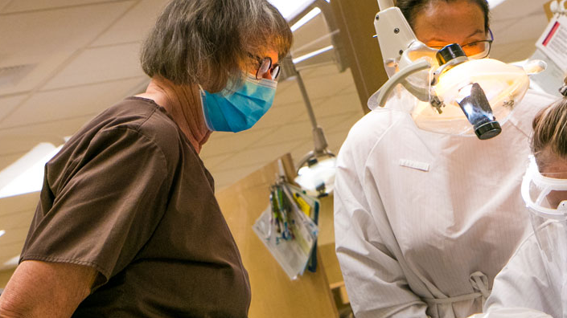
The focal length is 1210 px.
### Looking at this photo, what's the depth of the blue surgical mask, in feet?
5.5 feet

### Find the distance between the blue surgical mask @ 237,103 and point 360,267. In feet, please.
1.4 feet

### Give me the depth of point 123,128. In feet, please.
4.9 feet

